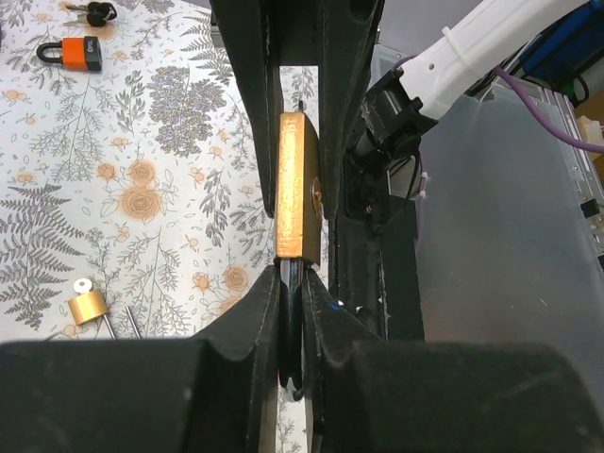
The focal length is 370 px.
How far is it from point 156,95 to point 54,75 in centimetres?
12.2

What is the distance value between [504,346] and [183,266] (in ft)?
1.333

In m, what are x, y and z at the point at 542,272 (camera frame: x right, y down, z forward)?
(0.396, 0.068, 0.586)

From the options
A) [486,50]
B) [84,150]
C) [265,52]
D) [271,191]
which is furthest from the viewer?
[84,150]

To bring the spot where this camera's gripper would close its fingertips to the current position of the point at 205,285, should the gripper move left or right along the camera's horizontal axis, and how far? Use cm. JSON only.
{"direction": "left", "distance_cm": 9.8}

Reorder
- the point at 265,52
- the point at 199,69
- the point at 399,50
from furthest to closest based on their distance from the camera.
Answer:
the point at 399,50 > the point at 199,69 > the point at 265,52

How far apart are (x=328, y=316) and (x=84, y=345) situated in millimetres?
66

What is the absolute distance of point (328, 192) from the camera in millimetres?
151

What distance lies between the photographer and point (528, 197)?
653mm

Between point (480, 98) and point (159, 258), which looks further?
point (480, 98)

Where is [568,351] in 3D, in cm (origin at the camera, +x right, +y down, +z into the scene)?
(40.2, 17.8, 53.7)

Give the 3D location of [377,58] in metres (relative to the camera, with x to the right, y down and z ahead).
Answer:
(0.154, -0.317, 0.680)

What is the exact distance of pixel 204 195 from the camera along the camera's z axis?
1.498 ft

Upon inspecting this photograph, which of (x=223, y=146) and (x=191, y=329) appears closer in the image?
(x=191, y=329)

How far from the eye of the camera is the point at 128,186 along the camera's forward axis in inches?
17.00

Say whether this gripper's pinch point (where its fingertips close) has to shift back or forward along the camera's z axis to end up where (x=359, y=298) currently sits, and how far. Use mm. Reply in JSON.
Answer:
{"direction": "forward", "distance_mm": 316}

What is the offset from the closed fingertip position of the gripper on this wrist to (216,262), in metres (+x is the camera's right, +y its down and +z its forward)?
(-0.088, 0.020, 0.277)

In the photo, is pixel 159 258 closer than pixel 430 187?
Yes

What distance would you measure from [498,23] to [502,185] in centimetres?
36.3

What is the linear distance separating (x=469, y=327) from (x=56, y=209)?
52.8cm

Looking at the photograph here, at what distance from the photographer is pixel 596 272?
0.628m

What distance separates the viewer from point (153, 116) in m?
0.480

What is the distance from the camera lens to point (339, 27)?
12.0 centimetres

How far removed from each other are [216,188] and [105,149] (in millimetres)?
139

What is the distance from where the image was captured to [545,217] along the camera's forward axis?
0.646 metres

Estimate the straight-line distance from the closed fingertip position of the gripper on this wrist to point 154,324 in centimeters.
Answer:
28.2

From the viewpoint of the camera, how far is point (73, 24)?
1.642 ft
